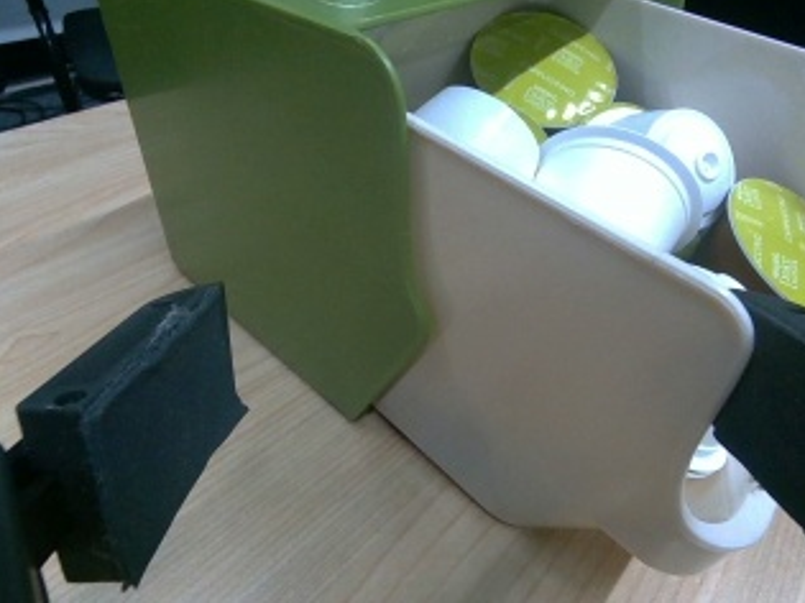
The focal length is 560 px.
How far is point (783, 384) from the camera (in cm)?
7.2
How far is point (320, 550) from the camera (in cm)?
16.0
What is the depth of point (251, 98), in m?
0.139
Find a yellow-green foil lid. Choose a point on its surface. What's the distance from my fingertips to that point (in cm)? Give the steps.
Where the fingertips would meet: pixel (467, 328), depth ≈ 11.2 cm
Yellow-green foil lid: pixel (543, 65), depth ≈ 19.1 cm
Forward = object depth - fingertip depth = 19.1 - 11.2 = 7.9 cm
Right of the fingertips ≈ 3.4 cm
Down from the fingertips ≈ -8.7 cm
Distance = √(forward² + right² + down²) = √(7.9² + 3.4² + (-8.7)²) = 12.2 cm
